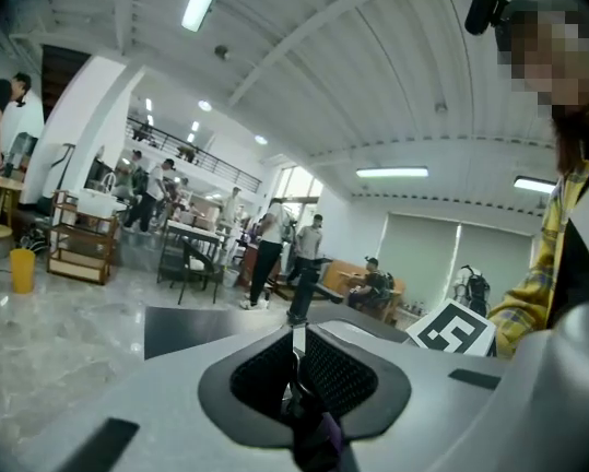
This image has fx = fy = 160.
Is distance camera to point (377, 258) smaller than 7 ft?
No

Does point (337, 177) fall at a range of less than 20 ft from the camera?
Yes

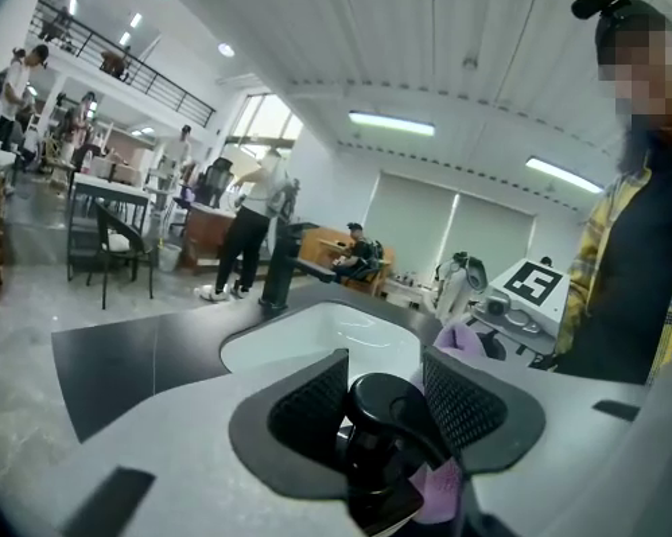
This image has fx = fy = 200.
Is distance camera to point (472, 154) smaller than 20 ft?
Yes

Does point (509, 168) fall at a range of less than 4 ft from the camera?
No

